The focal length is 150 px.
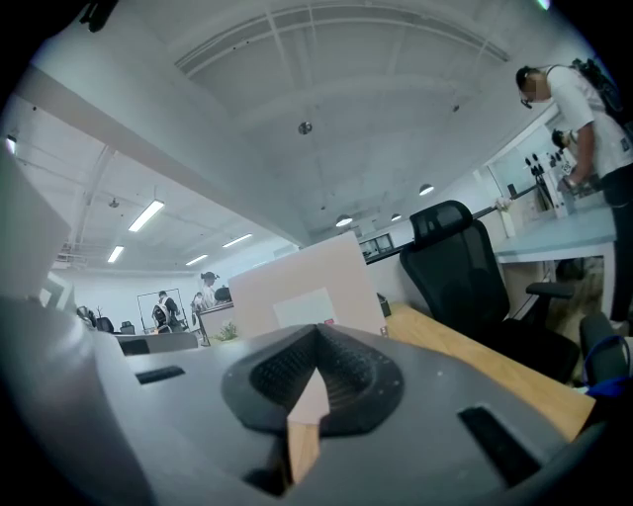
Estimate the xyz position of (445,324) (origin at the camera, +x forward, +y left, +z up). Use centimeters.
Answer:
(47.9, -56.1, -32.8)

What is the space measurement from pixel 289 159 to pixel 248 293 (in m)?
3.253

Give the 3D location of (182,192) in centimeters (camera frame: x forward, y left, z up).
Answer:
(233.2, 271.5, 115.8)

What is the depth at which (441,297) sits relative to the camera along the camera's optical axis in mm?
522

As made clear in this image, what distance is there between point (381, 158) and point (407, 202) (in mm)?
2867

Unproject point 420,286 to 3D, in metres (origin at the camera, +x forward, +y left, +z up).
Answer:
(0.578, -0.473, -0.168)

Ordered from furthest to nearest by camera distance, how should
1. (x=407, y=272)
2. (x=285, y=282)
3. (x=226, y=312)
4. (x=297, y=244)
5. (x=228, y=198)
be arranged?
(x=297, y=244), (x=228, y=198), (x=226, y=312), (x=407, y=272), (x=285, y=282)

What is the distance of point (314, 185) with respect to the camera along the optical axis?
3805 mm

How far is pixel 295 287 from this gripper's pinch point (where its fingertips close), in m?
0.104

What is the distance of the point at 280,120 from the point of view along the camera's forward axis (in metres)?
1.923

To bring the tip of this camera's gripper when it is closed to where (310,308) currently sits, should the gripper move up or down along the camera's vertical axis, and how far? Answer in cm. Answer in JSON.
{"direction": "down", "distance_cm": 3.2}

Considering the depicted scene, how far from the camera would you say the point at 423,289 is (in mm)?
567

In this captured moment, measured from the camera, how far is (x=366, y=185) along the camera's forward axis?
4370 mm

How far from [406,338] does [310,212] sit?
5.002 m

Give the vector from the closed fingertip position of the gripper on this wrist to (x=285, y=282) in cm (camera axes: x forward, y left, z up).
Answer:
(10.5, 3.7, 0.4)

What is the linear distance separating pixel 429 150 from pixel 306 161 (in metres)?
3.640

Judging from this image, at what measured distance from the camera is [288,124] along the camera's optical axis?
2.038 metres

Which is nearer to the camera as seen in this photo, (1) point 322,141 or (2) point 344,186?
(1) point 322,141

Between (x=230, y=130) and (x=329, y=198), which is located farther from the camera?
(x=329, y=198)

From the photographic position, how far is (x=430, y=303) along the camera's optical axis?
0.536 metres

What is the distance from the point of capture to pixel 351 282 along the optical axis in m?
0.194

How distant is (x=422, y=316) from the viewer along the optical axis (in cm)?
43.1

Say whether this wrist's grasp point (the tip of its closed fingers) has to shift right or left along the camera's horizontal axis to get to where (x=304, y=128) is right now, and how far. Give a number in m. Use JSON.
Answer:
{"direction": "left", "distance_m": 0.142}

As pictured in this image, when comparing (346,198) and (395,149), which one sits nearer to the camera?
(395,149)

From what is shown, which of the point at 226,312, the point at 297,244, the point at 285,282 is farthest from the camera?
the point at 297,244

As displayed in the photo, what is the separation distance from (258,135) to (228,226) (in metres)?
2.926

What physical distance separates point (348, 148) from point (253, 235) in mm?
4019
